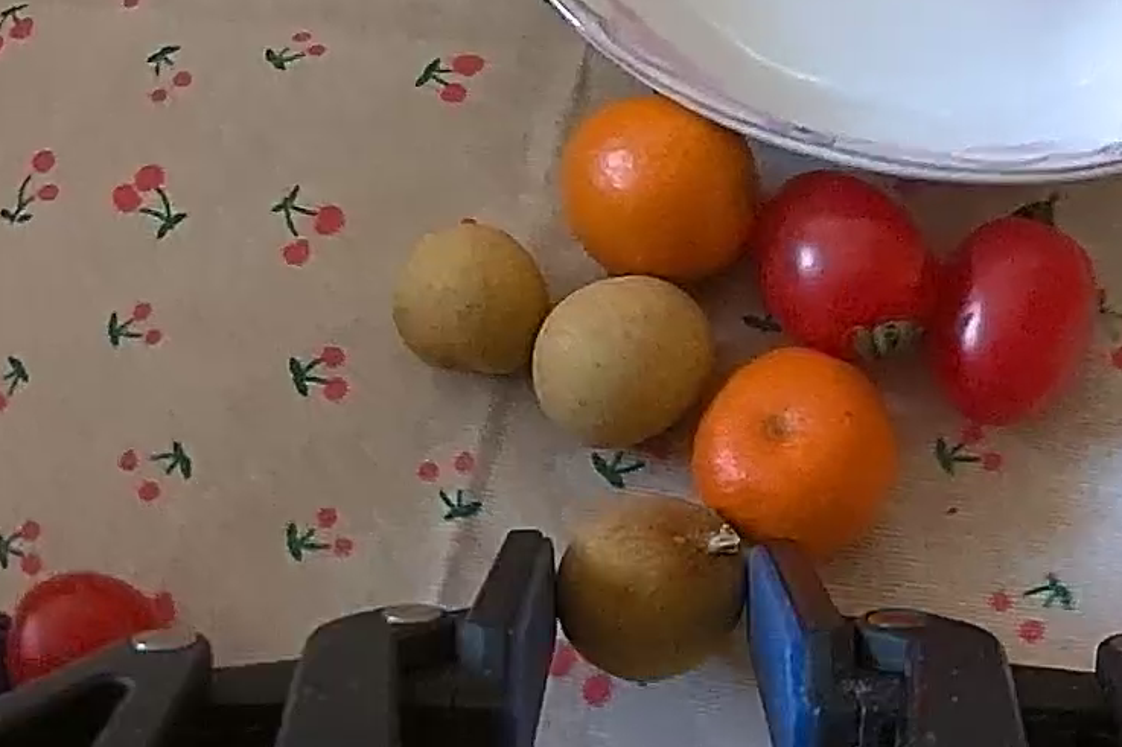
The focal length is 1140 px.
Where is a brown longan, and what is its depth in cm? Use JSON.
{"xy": [647, 583], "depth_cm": 13.6}
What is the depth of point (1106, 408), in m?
0.196
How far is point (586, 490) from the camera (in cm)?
19.3
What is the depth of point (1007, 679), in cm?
8.4
